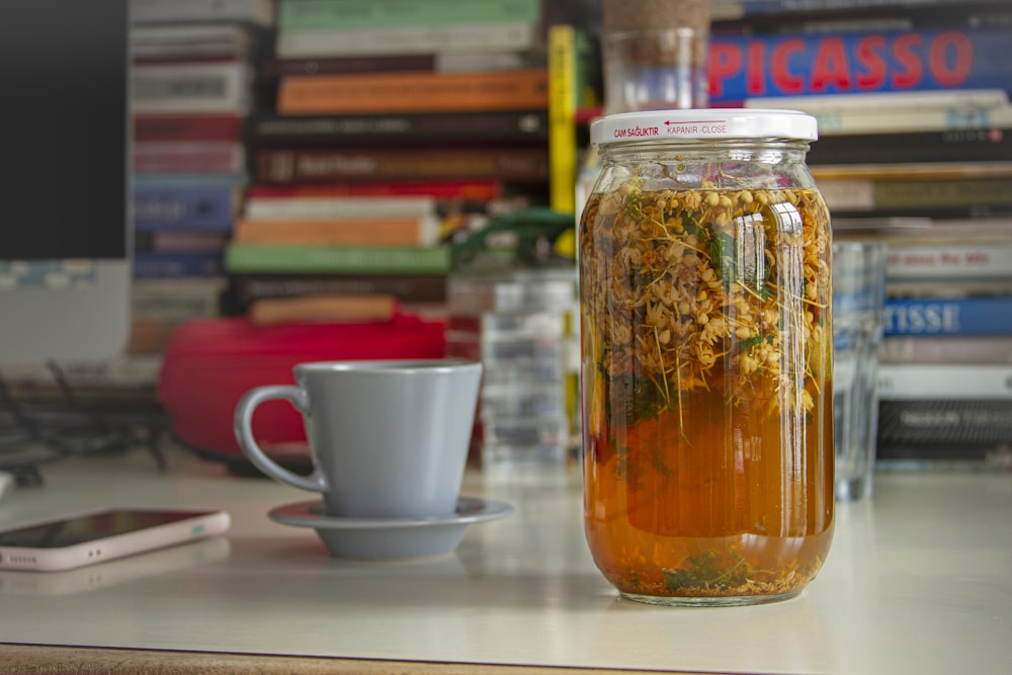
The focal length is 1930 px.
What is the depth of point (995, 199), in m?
1.093
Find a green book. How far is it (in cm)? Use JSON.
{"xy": [336, 258], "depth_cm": 129.0}
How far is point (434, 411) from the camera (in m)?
0.821
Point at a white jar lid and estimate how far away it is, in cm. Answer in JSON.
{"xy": [703, 124], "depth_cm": 71.5}
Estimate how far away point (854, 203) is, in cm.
110.6
